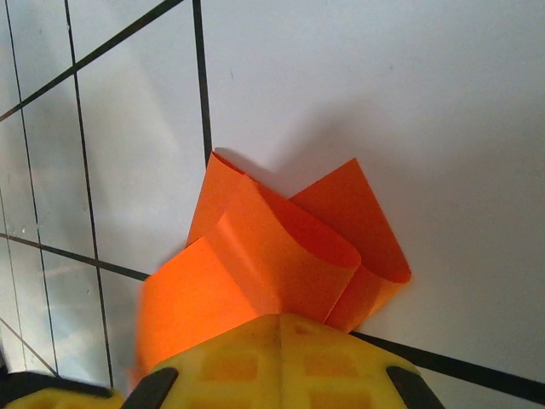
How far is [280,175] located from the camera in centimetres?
9.0

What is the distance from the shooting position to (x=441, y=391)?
2.71 inches

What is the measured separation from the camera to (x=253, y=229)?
0.095m

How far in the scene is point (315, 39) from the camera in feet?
0.257

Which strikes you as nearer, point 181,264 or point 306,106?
point 306,106

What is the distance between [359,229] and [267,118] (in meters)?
0.038

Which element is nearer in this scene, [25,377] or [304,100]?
[304,100]

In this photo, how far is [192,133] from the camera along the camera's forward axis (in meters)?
0.112

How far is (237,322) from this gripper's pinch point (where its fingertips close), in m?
0.019

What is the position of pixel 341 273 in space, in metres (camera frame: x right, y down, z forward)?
(0.017, 0.015, 0.080)

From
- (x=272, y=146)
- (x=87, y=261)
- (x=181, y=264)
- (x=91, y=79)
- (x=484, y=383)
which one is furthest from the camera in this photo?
(x=87, y=261)

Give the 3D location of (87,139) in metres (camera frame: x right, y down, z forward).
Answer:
(-0.093, -0.034, 0.167)

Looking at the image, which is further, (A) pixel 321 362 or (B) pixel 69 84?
(B) pixel 69 84

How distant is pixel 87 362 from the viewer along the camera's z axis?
0.207m

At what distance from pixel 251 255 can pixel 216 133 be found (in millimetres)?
39

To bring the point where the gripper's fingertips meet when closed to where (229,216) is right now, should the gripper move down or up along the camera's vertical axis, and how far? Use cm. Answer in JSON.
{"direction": "up", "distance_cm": 3.2}

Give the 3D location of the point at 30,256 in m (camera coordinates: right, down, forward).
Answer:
(-0.191, 0.038, 0.263)

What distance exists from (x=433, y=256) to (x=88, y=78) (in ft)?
0.545

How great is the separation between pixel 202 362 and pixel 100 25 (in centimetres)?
14.8

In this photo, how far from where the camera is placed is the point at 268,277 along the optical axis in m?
0.093

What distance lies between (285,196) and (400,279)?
3.5 centimetres

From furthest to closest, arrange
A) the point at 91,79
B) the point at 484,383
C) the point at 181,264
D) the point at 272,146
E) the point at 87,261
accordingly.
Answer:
1. the point at 87,261
2. the point at 91,79
3. the point at 181,264
4. the point at 272,146
5. the point at 484,383

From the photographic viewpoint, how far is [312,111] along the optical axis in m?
0.081

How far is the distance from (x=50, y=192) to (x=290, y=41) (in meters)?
0.199

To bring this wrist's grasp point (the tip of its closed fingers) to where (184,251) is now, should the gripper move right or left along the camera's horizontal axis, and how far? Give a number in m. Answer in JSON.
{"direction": "left", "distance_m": 0.033}

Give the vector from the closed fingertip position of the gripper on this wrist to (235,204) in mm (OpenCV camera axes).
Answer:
(-13, -36, 6)

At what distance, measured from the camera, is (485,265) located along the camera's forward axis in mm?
61
